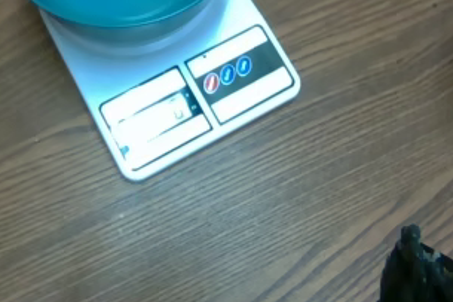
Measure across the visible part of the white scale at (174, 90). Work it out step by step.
Physical span ≈ 15.0 cm
Opposite edges: (85, 99), (257, 12)
Apparent span = √((257 - 85)² + (99 - 12)²) = 193 px
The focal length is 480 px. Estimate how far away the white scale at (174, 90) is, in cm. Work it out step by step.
Depth = focal length · physical span / apparent span = 480 · 15.0 / 193 = 37.3 cm
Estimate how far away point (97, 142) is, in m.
0.372
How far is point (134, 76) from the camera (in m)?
0.365
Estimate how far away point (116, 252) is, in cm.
34.5
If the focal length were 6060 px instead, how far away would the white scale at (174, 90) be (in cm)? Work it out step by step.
Depth = focal length · physical span / apparent span = 6060 · 15.0 / 193 = 471.0 cm
